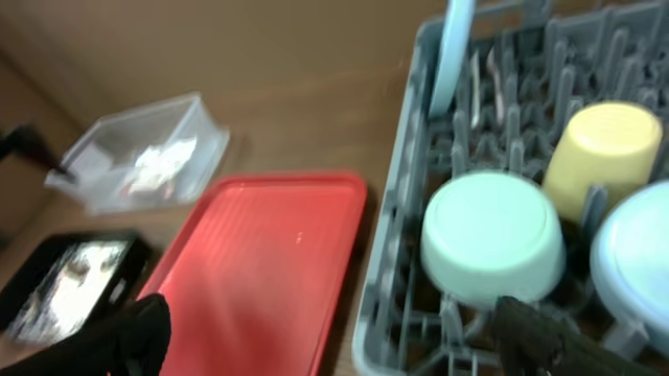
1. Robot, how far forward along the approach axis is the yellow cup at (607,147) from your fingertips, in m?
approximately 0.167 m
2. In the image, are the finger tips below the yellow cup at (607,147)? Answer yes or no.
yes
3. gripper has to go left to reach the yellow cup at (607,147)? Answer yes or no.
no
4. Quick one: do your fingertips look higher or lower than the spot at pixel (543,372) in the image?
higher
